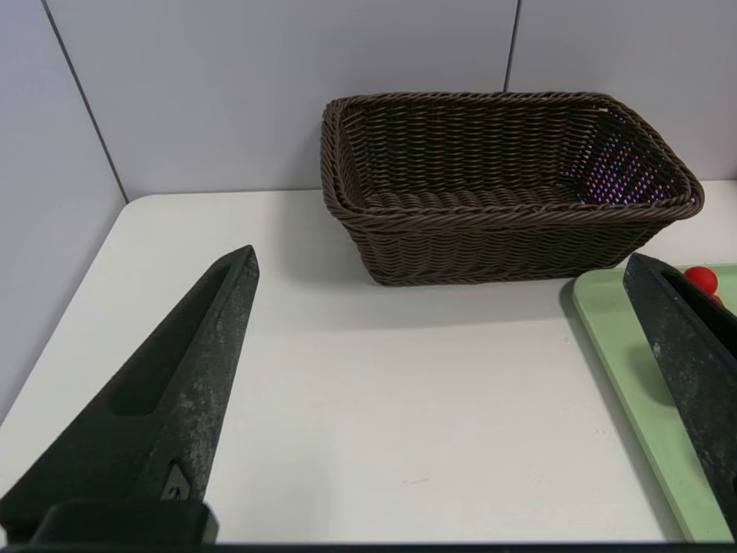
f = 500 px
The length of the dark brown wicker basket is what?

At its longest, the dark brown wicker basket measures roughly 11.6 in.

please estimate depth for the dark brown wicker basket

The range from the camera to the dark brown wicker basket is 15.5 in.

